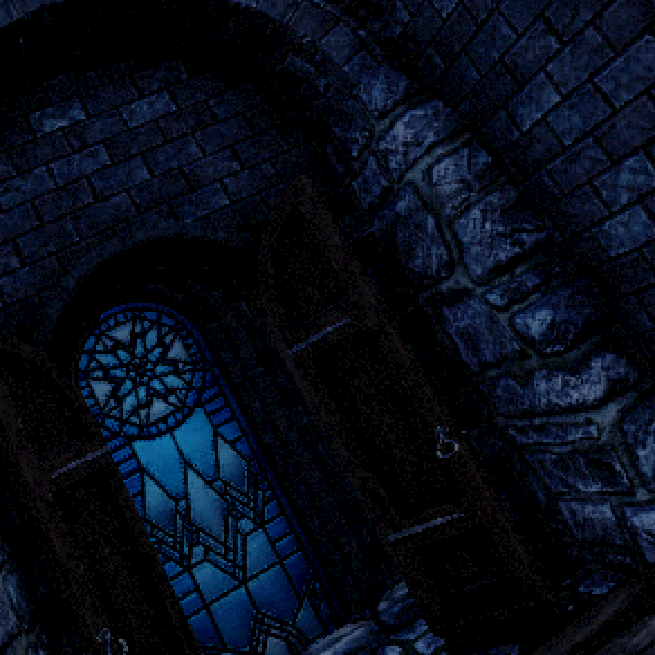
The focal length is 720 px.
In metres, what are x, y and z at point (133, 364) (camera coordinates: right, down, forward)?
(-1.78, 0.31, 6.41)

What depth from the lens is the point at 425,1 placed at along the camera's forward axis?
390cm

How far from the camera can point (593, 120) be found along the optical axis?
11.2 feet

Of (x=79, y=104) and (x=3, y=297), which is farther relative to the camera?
(x=79, y=104)

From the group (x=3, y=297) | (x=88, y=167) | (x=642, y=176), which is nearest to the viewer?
(x=642, y=176)

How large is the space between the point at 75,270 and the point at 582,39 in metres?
2.86

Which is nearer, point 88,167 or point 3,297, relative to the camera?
point 3,297

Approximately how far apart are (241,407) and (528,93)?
3.94 meters

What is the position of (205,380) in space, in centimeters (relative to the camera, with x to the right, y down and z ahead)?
(-115, 44, 658)

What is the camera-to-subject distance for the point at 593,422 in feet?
12.9

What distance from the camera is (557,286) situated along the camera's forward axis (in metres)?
3.95

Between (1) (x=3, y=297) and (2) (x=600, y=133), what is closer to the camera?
(2) (x=600, y=133)

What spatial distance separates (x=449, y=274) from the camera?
4271 millimetres

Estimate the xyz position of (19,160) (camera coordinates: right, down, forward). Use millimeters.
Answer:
(-1941, -1052, 4164)

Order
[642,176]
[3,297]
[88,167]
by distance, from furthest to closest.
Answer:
[88,167], [3,297], [642,176]

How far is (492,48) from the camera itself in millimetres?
3689

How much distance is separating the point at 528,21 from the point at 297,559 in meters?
4.75

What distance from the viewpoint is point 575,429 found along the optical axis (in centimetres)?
402

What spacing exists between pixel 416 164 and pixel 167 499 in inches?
148

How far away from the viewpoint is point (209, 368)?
21.7 feet

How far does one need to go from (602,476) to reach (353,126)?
2.29 meters

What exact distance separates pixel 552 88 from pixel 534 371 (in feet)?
4.76

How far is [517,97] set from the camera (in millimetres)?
3736
